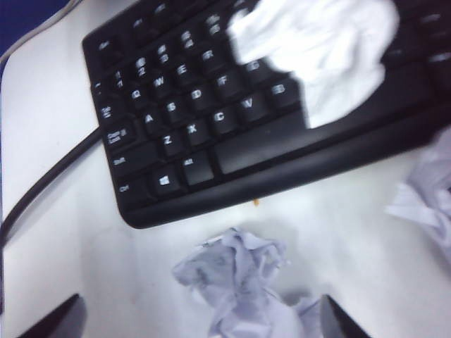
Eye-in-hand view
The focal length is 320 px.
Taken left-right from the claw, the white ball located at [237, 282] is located 0.5 inches right.
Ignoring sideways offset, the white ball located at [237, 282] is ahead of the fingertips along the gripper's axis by 2.3 inches.
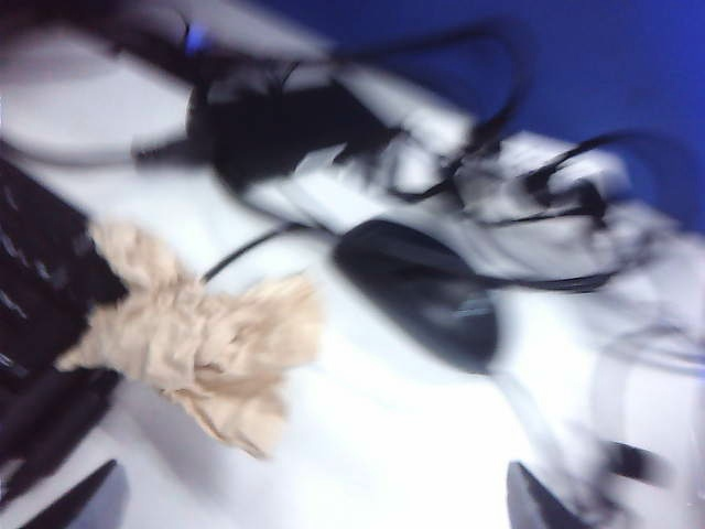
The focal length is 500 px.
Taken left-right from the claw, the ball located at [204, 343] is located 2.2 inches left.
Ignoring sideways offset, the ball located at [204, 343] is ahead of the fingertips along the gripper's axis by 4.0 inches.
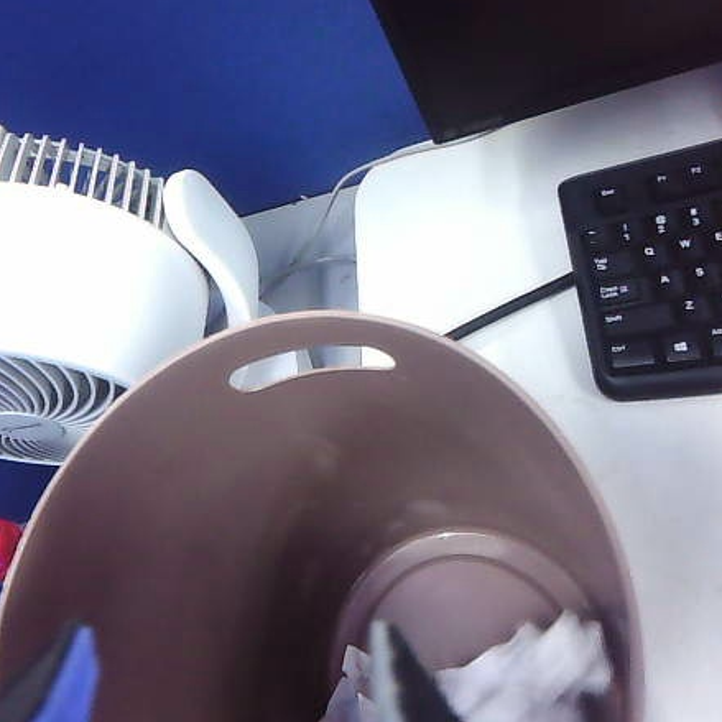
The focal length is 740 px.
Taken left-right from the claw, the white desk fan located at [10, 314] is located 5.6 inches left.
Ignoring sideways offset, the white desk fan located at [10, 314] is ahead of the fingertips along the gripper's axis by 10.7 inches.
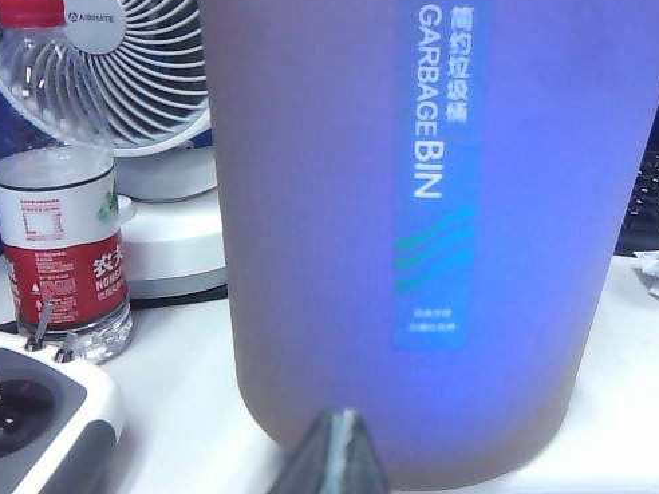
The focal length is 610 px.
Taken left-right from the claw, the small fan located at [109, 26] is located 7.2 inches left.
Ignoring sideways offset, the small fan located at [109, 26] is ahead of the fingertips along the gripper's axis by 12.9 inches.
